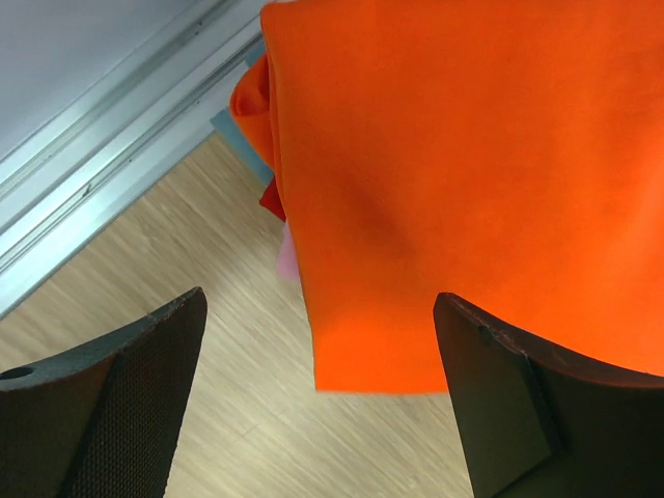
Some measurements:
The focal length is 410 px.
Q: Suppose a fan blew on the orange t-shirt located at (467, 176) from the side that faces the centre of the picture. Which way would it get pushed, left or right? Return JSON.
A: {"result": "right"}
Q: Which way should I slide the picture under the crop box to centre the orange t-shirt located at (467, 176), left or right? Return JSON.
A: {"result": "left"}
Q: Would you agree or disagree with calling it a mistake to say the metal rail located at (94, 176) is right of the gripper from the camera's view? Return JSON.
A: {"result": "agree"}
